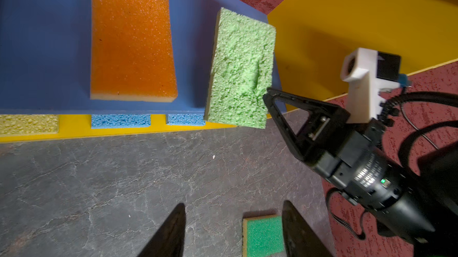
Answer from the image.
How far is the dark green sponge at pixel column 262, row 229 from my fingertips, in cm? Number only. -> 36.3
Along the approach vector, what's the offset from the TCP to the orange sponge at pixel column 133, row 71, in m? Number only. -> 0.096
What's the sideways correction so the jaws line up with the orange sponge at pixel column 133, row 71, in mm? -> left by 92
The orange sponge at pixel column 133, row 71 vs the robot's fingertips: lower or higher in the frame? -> higher
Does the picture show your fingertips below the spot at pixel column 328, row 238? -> no
